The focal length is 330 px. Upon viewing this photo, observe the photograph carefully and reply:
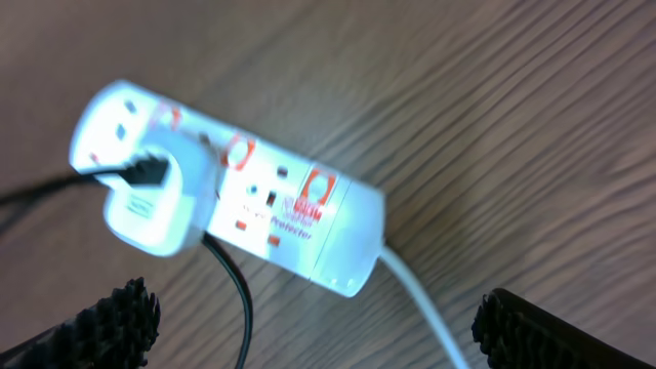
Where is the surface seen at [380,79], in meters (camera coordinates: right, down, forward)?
(0.037, -0.069, 0.222)

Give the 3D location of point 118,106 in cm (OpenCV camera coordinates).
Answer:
(-13.4, -5.0, 21.5)

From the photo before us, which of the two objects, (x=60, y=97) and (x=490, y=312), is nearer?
(x=490, y=312)

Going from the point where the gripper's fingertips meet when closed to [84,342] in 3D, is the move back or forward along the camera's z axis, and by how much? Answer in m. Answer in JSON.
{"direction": "back", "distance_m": 0.029}

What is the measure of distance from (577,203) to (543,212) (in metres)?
0.021

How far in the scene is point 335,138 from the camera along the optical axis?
0.224 m

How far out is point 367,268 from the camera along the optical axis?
7.68 inches

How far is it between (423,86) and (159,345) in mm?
258

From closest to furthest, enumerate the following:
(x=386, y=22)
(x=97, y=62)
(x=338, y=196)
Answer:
(x=338, y=196) → (x=386, y=22) → (x=97, y=62)

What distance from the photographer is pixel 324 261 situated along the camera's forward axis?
0.647 feet

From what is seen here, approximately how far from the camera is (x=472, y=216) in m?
0.214

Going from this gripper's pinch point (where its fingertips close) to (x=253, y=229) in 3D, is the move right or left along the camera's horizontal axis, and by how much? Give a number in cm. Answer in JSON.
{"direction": "left", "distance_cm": 4.3}

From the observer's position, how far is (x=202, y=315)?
23.2 cm

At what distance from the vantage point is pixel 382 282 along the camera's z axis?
0.219 metres

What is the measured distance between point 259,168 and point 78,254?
16.2cm

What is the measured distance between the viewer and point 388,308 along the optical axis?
218 mm

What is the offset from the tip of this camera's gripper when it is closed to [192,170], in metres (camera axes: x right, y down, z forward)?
(-0.070, -0.042, 0.082)

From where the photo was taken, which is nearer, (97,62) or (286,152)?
(286,152)

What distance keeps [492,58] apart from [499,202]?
9.3cm

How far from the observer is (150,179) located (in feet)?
0.559

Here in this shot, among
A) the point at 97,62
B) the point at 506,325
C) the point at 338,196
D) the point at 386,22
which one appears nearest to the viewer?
the point at 506,325

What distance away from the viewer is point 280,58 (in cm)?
23.0

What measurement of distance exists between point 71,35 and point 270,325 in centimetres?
26.0

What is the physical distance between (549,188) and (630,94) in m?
0.075

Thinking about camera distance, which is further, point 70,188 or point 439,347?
point 70,188

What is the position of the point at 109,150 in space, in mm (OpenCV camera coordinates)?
(-140, -21, 214)

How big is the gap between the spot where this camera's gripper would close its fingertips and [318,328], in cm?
14.3
